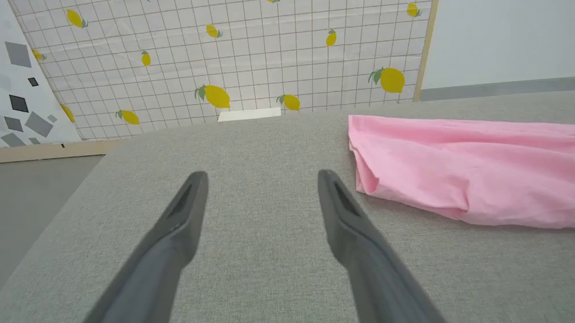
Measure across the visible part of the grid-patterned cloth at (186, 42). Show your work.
True span ≈ 123.8 cm
Opposite edges: (39, 61), (430, 12)
Span in the image = sqrt((430 - 39)^2 + (61 - 12)^2) = 394 px
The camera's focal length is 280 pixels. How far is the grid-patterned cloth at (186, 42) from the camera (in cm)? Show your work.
Depth = focal length * true span / span in the image = 280 * 123.8 / 394 = 88.0 cm
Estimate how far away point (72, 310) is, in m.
0.238
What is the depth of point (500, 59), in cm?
103.2
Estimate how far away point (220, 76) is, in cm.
92.9
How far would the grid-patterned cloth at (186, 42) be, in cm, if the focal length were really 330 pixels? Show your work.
Depth = focal length * true span / span in the image = 330 * 123.8 / 394 = 103.7 cm
